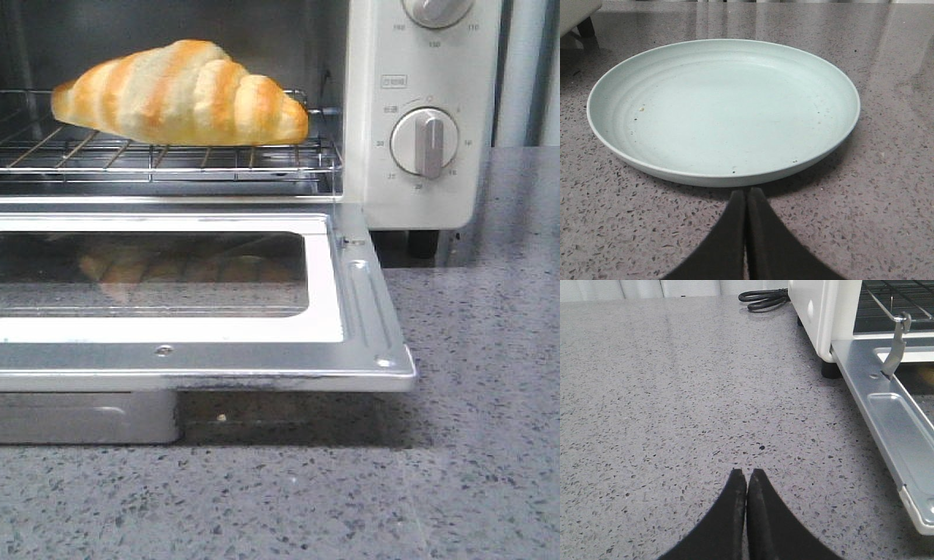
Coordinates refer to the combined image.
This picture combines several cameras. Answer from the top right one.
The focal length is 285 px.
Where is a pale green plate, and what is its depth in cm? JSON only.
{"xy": [724, 112], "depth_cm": 24.0}
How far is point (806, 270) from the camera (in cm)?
6.3
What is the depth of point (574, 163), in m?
0.192
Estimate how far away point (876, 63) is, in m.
0.329
